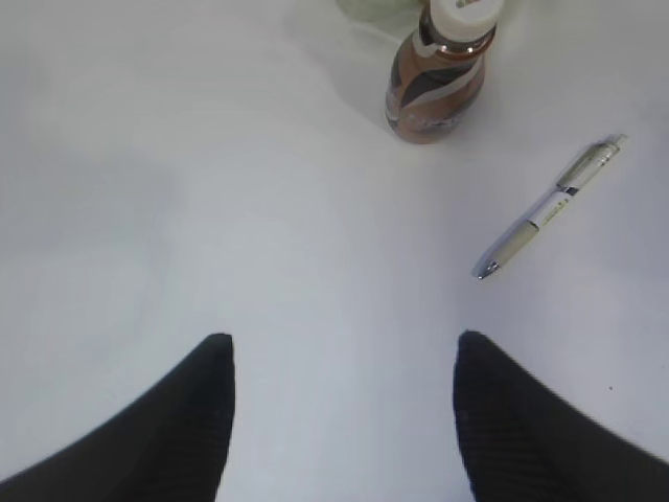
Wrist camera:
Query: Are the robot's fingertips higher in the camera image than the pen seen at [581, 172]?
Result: no
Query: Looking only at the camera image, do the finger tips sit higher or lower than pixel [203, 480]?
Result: higher
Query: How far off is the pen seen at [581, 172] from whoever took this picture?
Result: ~37.5 centimeters
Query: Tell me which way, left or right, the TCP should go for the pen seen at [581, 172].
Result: right
